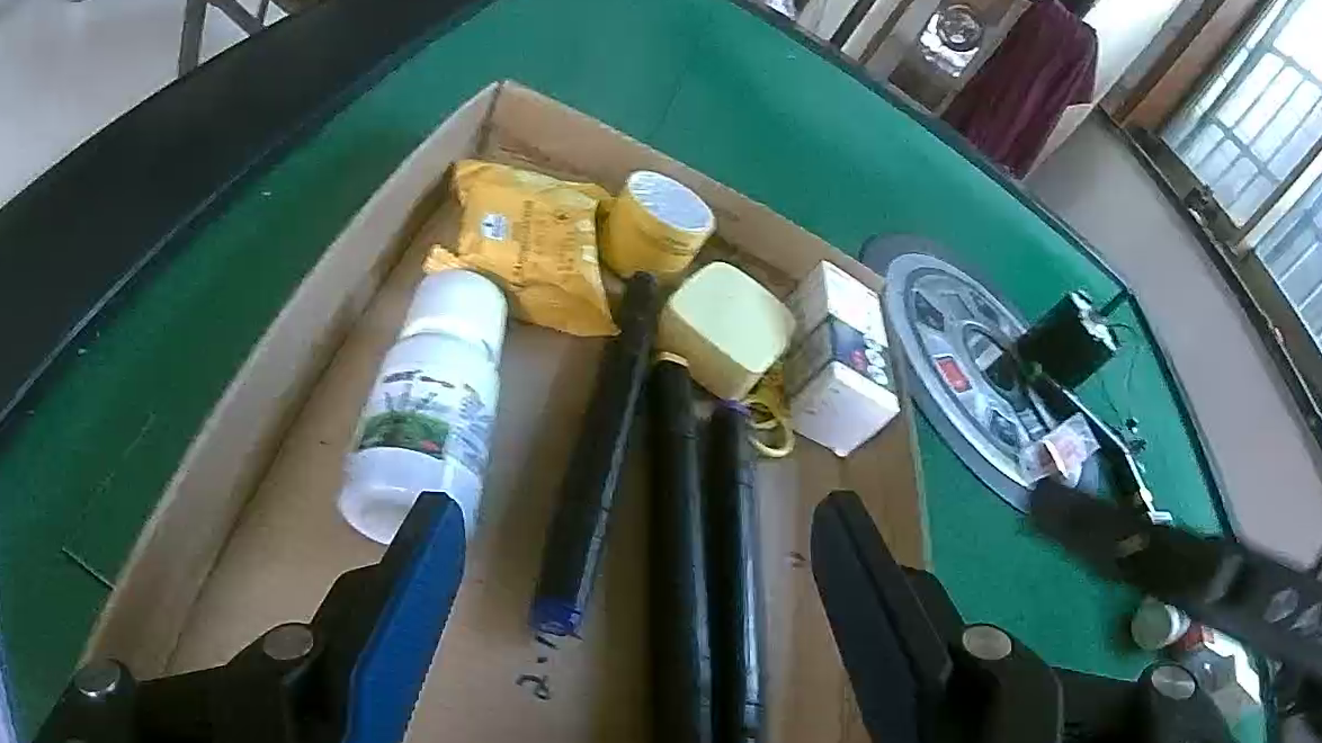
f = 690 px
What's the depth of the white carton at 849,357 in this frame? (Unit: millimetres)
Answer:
roughly 252 mm
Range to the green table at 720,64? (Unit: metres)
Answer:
roughly 0.490 m
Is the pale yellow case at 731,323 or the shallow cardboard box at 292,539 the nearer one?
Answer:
the shallow cardboard box
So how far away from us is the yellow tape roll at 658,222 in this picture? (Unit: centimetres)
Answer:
roughly 25.3 cm
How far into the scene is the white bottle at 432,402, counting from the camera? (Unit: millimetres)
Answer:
roughly 156 mm
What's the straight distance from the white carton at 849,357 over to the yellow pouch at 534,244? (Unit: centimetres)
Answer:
roughly 12.4 cm
